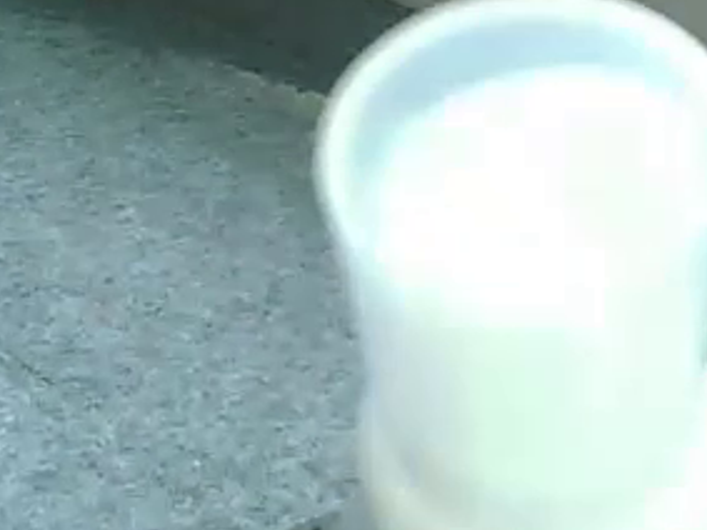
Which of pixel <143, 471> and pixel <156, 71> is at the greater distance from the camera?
pixel <156, 71>
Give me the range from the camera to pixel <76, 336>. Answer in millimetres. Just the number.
406
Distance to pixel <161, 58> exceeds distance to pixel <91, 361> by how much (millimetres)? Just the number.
168
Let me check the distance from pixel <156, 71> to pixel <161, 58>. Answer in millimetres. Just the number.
14
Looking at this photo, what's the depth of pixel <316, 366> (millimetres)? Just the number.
392
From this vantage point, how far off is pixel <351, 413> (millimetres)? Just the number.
373
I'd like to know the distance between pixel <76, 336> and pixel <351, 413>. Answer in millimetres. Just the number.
104
